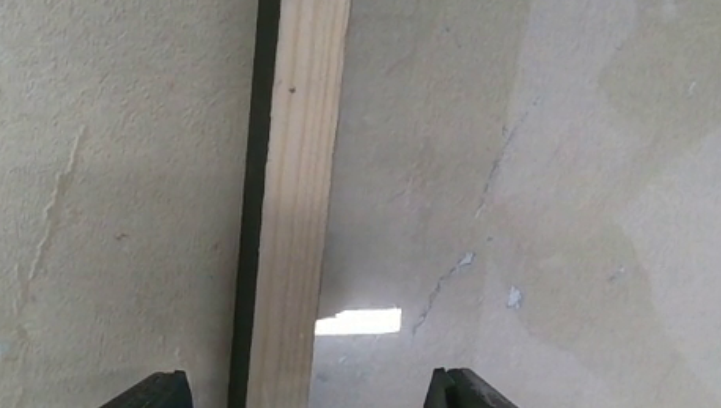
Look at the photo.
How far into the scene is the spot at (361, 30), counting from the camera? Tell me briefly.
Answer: 16.5 cm.
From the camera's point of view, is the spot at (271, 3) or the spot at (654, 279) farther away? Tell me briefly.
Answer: The spot at (654, 279) is more distant.
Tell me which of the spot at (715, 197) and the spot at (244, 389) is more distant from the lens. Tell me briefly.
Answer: It's the spot at (715, 197).
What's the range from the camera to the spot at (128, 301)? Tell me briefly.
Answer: 15.8 cm from the camera.
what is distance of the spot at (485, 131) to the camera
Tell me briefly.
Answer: Roughly 18.2 cm from the viewpoint.
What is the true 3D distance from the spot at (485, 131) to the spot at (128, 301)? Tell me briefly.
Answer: roughly 10.1 cm
